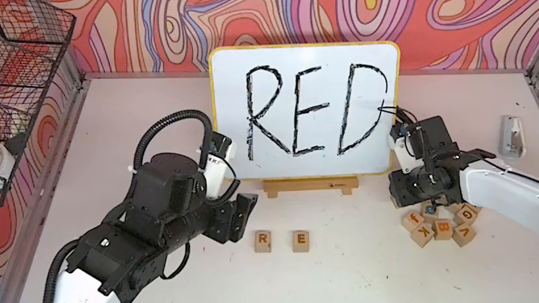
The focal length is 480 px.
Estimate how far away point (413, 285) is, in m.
0.89
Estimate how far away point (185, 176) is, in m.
0.55
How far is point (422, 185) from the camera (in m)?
0.80
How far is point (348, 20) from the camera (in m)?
1.15
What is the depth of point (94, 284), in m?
0.49
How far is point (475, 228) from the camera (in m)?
0.95
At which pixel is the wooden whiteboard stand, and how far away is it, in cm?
(272, 187), 96.7 cm
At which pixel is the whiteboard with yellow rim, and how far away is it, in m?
(287, 110), 0.914 m
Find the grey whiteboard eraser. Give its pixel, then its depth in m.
(513, 130), 1.086 m
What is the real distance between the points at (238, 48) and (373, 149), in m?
0.33
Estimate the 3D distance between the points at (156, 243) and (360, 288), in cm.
46.6
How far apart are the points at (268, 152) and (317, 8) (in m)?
0.39
